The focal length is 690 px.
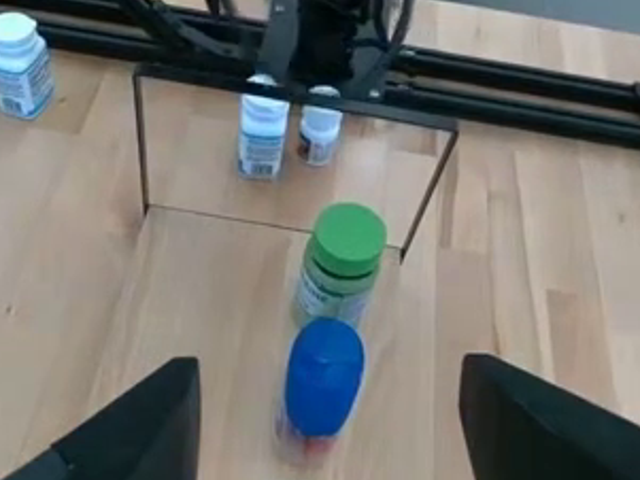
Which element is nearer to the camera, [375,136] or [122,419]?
[122,419]

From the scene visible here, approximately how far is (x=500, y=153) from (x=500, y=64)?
0.357 feet

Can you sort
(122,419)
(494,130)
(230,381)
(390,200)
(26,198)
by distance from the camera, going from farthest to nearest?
1. (494,130)
2. (390,200)
3. (26,198)
4. (230,381)
5. (122,419)

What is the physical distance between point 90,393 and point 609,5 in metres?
2.353

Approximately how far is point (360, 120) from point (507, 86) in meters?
0.163

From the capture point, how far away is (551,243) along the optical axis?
627mm

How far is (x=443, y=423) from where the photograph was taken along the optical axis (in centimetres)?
50.8

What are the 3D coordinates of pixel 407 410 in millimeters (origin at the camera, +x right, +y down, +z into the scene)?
(64, 127, 509)

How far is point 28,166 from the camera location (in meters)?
0.593

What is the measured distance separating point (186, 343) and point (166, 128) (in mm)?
254

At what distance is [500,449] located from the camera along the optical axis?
0.093 m

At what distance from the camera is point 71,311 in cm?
51.6

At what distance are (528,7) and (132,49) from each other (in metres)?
1.883

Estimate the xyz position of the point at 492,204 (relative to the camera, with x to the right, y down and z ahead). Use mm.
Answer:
(156, -31, 645)

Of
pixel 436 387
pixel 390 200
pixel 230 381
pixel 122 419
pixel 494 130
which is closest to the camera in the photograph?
pixel 122 419

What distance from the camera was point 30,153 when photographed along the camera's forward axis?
23.69 inches

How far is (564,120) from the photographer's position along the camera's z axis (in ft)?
2.306

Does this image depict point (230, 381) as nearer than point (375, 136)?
Yes

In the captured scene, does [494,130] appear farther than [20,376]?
Yes

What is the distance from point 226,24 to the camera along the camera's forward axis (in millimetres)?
715

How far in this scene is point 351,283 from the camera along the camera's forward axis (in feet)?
1.391

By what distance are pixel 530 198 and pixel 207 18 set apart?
1.229 feet

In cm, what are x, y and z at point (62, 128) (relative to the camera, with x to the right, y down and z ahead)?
(-23.8, -10.3, 62.4)
